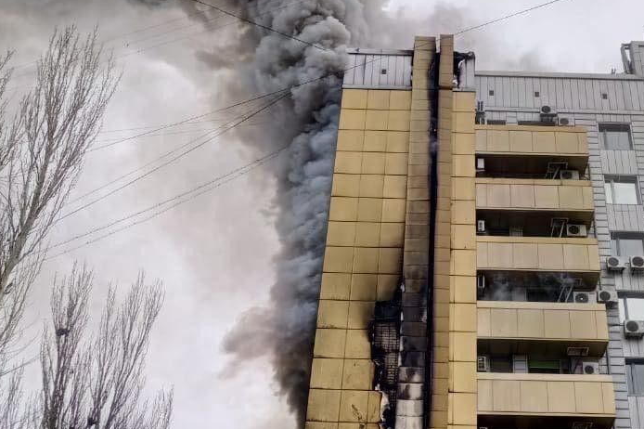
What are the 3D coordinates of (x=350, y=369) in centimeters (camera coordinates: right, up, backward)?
(74, -398, -1823)

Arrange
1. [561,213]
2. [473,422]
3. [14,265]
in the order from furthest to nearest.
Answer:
[561,213], [473,422], [14,265]

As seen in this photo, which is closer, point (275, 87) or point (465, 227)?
point (465, 227)

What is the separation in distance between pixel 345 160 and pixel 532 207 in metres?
5.76

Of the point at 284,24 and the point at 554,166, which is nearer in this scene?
the point at 554,166

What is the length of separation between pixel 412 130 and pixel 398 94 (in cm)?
173

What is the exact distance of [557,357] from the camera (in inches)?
741

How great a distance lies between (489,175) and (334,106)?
6.67 metres

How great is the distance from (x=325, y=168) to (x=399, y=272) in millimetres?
6358

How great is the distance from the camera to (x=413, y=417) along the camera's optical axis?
57.1 ft

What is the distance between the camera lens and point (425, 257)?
769 inches

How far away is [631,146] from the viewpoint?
21.8 m

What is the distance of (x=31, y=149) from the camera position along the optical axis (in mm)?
14859

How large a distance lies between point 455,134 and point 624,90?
236 inches

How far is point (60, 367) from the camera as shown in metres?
18.0

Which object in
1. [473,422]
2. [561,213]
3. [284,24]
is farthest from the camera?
[284,24]

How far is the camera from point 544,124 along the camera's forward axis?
22342 millimetres

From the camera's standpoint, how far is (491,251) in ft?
65.1

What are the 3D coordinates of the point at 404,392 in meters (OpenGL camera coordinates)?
(2.09, -4.49, -17.78)

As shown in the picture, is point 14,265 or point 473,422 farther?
point 473,422

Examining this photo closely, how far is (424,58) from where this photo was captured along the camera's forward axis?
77.0 ft

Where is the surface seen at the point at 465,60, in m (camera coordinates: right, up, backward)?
(4.81, 5.14, -23.50)

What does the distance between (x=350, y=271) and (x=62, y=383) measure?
787cm
